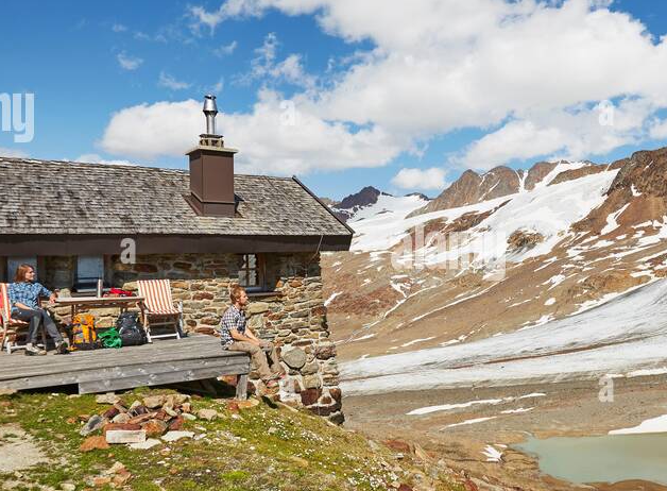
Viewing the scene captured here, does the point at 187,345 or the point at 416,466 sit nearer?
the point at 416,466

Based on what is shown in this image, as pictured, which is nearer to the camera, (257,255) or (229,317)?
(229,317)

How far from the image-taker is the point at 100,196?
71.0 feet

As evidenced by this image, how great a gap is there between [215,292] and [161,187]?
4.29 m

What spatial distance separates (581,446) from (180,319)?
20.7 m

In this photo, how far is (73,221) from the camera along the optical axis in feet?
66.0

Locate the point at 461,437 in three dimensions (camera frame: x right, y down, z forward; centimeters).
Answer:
(698, 1046, 3166)

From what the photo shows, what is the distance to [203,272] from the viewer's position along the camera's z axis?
70.4ft

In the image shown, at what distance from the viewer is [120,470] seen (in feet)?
36.6

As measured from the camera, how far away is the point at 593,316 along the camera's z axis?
238 ft

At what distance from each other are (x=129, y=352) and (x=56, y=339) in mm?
1714

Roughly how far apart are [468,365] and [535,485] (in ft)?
127

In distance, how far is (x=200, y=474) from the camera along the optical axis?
11110 mm

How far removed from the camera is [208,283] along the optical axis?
21462 mm

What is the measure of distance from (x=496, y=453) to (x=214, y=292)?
50.1 feet

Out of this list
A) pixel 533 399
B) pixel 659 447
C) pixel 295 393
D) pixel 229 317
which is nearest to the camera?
pixel 229 317

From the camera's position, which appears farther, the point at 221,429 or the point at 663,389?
the point at 663,389

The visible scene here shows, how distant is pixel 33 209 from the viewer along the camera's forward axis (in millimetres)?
19916

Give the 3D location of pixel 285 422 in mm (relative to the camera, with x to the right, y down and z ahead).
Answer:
(-1113, 4421, 15240)

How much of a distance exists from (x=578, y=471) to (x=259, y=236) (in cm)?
1703

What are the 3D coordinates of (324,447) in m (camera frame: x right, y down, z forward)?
(-0.15, 4.71, 14.02)

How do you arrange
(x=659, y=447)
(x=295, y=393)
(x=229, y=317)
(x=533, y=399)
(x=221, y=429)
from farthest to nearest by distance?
1. (x=533, y=399)
2. (x=659, y=447)
3. (x=295, y=393)
4. (x=229, y=317)
5. (x=221, y=429)

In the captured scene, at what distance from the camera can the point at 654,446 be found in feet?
90.0
